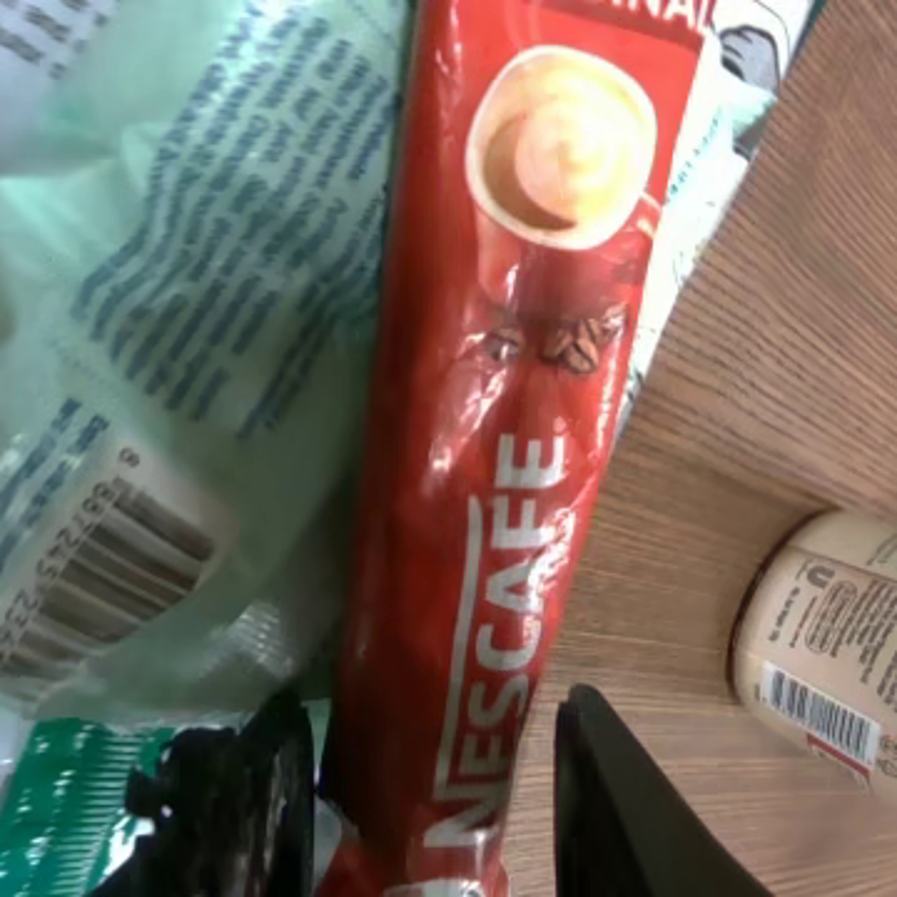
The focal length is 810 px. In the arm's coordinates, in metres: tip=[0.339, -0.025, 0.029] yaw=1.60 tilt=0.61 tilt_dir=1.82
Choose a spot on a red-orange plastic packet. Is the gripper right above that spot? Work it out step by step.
Red-orange plastic packet: at (551, 78)
Going straight down, the gripper lands at: (432, 737)
Gap right in the image ≈ 0.010 m
Gap up in the image ≈ 0.071 m
Image right, in the arm's axes = (cos(yaw), sin(yaw)) = (cos(1.60), sin(1.60)) = (-0.029, 1.000)
Image up, in the arm's axes = (-sin(yaw), cos(yaw)) = (-1.000, -0.029)
Move = gap right · image right + gap up · image up = 0.010 · (-0.029, 1.000) + 0.071 · (-1.000, -0.029) = (-0.071, 0.008) m
New position = tip + move = (0.339, -0.025) + (-0.071, 0.008) = (0.268, -0.017) m
Length of the move = √((-0.071)² + 0.008²) = 0.071 m
Lined up (within 0.02 m)? 0.071 ≥ 0.02, so no
